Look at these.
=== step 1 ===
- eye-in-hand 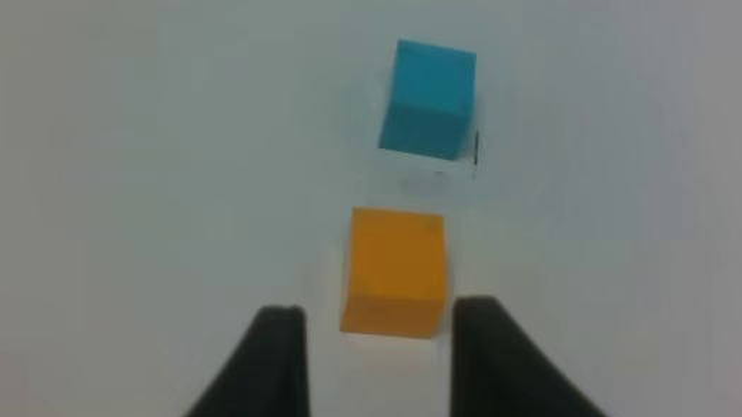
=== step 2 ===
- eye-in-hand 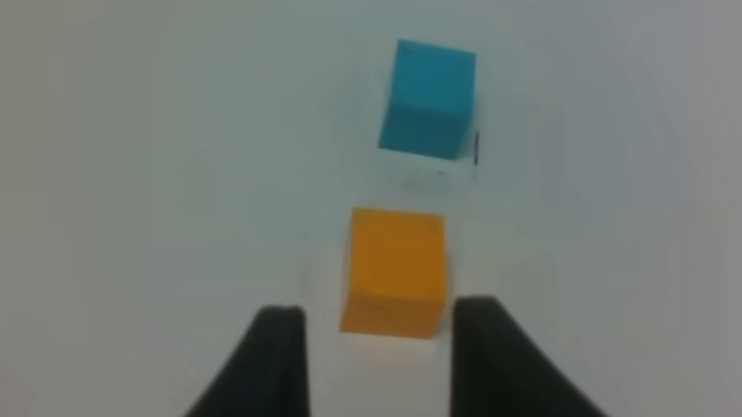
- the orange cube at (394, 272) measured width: 1.6 inches
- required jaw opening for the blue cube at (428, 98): 1.6 inches
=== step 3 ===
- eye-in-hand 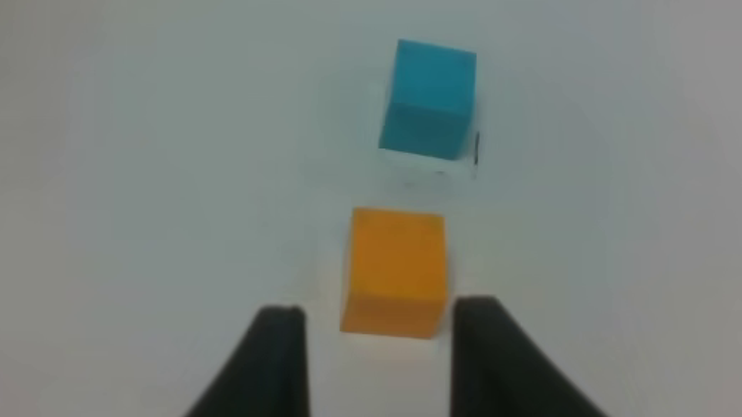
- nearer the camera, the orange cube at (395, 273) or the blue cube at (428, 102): the orange cube
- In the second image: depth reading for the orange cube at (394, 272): 13.8 inches
